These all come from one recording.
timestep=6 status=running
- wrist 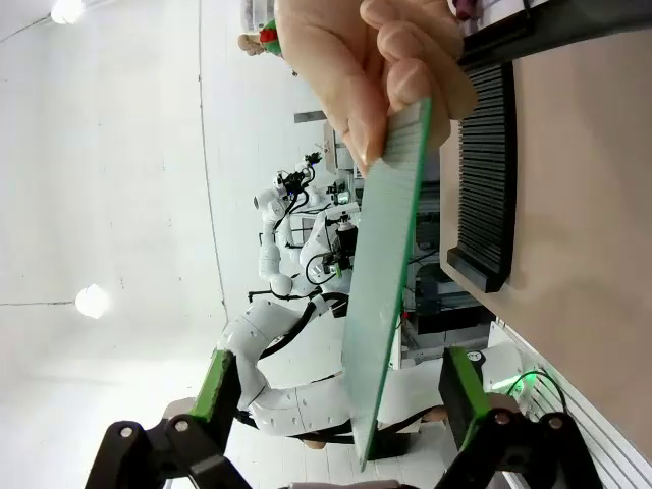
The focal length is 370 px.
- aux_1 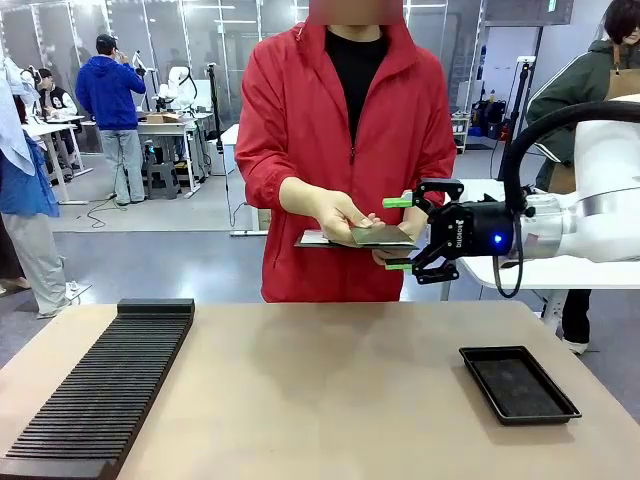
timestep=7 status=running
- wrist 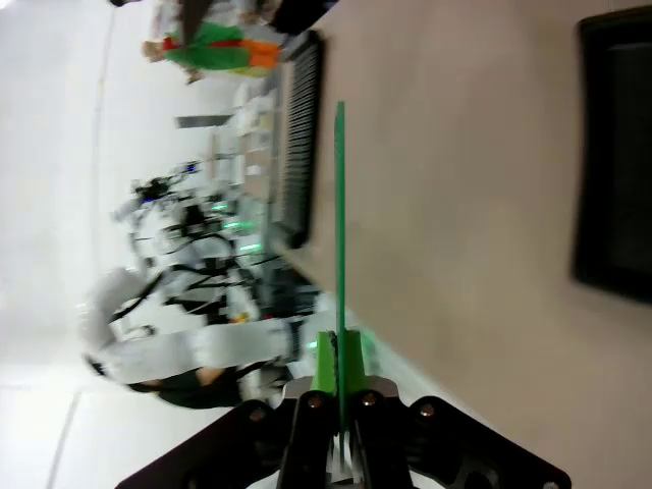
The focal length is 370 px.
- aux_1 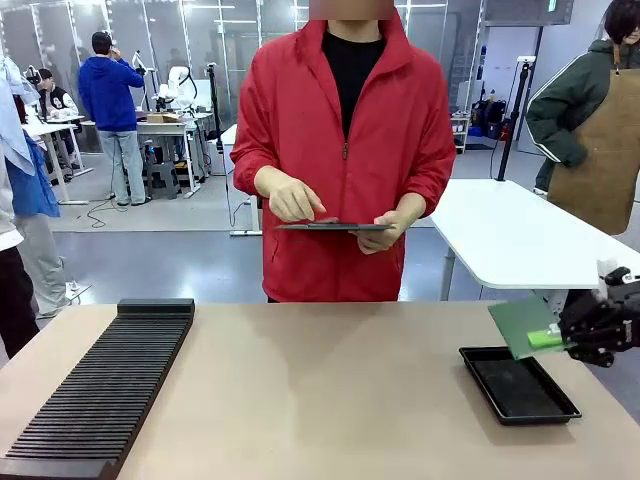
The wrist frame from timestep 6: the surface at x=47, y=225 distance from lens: 4.5 m
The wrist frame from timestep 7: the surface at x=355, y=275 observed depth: 0.6 m
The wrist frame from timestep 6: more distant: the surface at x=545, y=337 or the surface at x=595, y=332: the surface at x=545, y=337
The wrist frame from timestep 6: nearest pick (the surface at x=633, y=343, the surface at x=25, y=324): the surface at x=633, y=343
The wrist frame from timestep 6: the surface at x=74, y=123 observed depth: 4.3 m
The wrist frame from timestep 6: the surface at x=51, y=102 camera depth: 4.1 m
